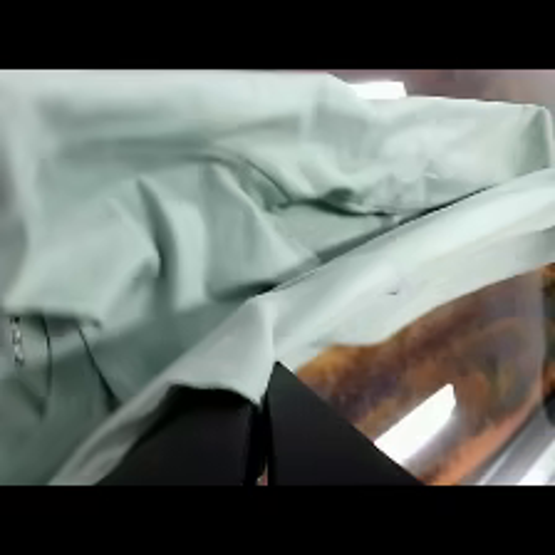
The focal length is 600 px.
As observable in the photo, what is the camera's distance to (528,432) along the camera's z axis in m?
0.64

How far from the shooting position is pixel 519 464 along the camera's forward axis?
628mm

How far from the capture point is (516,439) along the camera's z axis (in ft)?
2.05

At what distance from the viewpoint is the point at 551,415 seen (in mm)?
674

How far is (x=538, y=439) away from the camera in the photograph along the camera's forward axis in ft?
2.16

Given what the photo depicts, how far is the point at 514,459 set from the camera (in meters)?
0.62

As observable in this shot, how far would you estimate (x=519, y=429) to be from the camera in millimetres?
627
